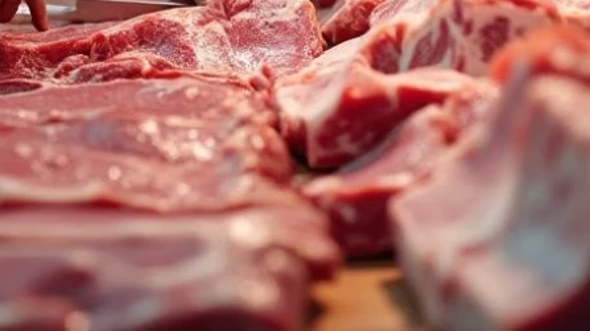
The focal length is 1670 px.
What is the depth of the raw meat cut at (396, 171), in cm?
217.6
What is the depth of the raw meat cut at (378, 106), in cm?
237.9
